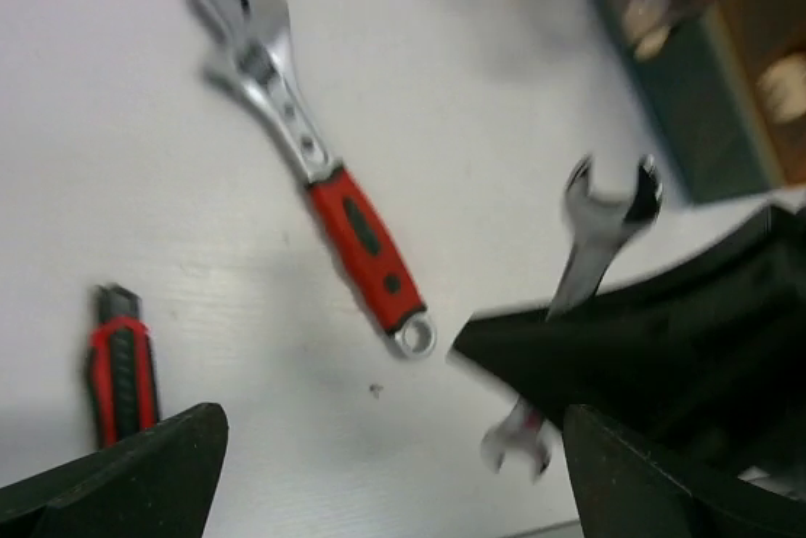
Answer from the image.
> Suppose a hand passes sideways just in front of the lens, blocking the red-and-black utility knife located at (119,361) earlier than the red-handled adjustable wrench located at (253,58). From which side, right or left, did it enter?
left
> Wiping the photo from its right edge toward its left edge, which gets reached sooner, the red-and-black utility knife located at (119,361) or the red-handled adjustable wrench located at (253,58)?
the red-handled adjustable wrench
